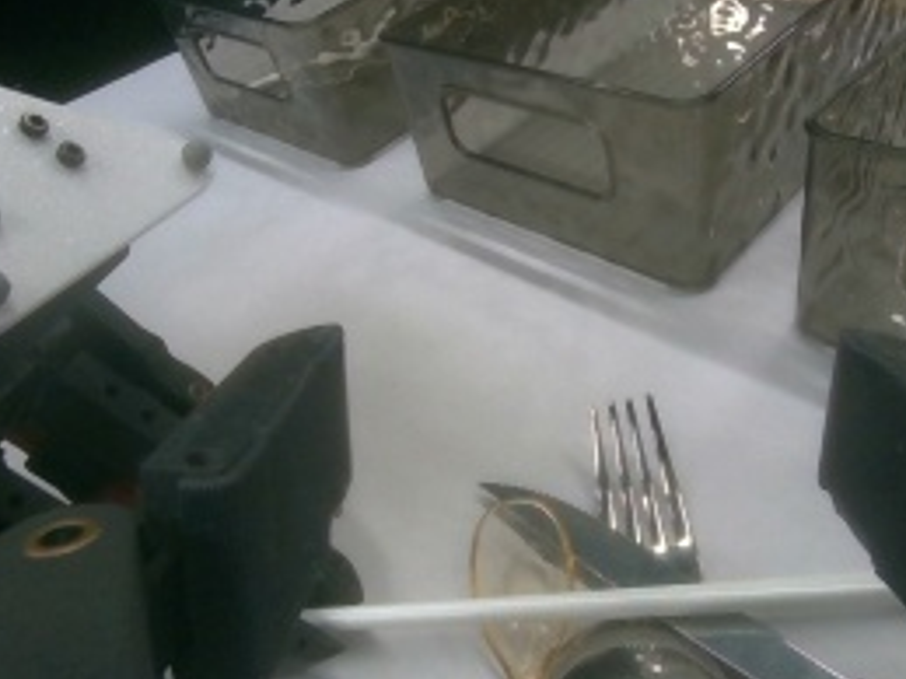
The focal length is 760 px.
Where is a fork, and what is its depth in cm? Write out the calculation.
Pixel: (645, 505)
Endpoints: (601, 508), (677, 484)
Size in pixels = √((677 - 601)² + (508 - 484)²) = 80 px
Real size ≈ 2.3 cm
Depth = focal length · real size / size in pixels = 760 · 2.3 / 80 = 21.8 cm
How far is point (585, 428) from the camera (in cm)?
24.0
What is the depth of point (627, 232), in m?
0.28
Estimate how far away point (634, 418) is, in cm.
23.7
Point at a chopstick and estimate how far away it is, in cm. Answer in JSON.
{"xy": [844, 593], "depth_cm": 18.4}
